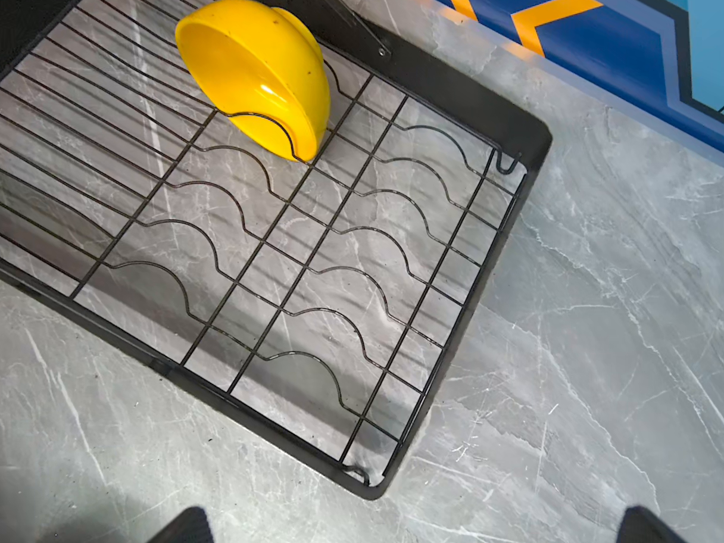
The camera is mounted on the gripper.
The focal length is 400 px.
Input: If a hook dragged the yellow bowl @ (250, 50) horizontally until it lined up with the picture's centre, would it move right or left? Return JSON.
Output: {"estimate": "right"}
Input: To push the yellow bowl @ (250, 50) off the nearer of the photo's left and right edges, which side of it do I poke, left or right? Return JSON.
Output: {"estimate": "right"}
